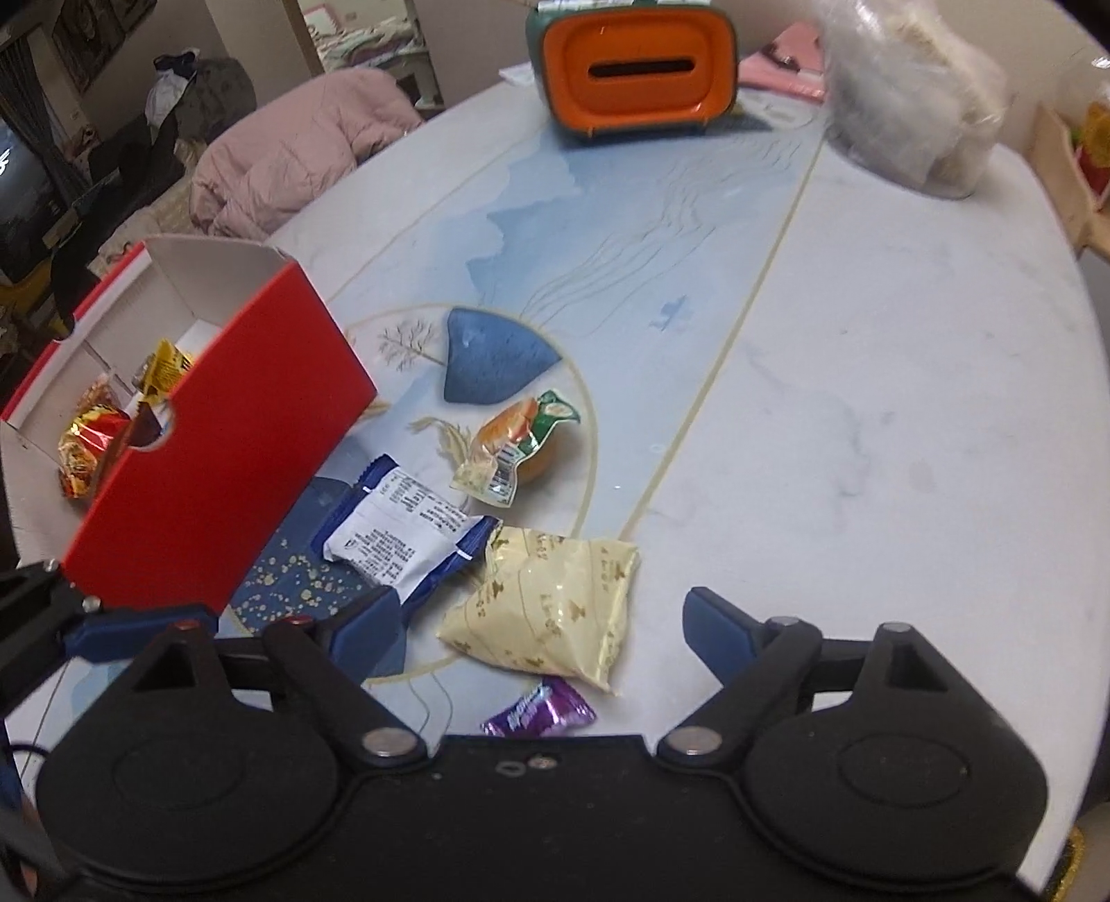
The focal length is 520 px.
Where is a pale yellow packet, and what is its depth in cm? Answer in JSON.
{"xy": [549, 608], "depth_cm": 18.4}
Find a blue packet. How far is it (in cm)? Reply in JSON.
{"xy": [390, 527], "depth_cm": 23.7}
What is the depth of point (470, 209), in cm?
40.0
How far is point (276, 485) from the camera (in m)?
0.26
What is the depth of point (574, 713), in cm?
19.1
